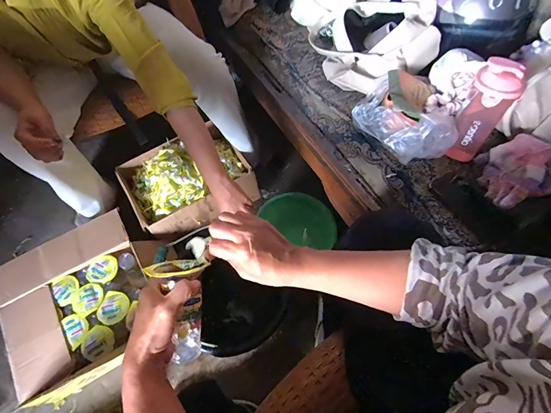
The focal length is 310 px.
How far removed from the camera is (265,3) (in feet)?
2.928

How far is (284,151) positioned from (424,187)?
56.1 cm

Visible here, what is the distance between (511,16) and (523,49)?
0.074 m

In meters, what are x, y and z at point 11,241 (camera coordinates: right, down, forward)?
(-0.789, 0.106, 0.947)

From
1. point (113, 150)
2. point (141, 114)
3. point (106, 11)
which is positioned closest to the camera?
point (106, 11)

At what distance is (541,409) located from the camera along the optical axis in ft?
0.710

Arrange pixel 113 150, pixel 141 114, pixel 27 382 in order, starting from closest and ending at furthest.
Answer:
pixel 27 382 → pixel 141 114 → pixel 113 150

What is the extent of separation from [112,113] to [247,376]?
2.425 feet

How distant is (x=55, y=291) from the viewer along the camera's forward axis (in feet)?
2.537

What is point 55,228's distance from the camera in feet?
3.335

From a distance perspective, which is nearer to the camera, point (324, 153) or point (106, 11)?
point (106, 11)

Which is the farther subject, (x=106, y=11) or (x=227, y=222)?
(x=106, y=11)

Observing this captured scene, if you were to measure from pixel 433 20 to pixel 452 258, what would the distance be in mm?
572

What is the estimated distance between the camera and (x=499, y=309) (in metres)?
0.286

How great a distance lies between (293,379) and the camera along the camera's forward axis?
0.508 meters

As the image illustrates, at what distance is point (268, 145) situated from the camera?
1.088 meters

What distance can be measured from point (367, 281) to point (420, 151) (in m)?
0.353

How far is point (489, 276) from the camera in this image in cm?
32.5

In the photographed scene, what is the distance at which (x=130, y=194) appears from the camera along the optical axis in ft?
3.014

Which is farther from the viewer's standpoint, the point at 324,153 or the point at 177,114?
the point at 324,153

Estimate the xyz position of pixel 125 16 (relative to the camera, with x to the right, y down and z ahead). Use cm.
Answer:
(-25.4, -32.3, 53.7)

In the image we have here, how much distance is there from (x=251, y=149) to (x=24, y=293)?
68.0 centimetres

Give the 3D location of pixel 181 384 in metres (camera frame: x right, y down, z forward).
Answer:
(-0.230, 0.437, 0.776)
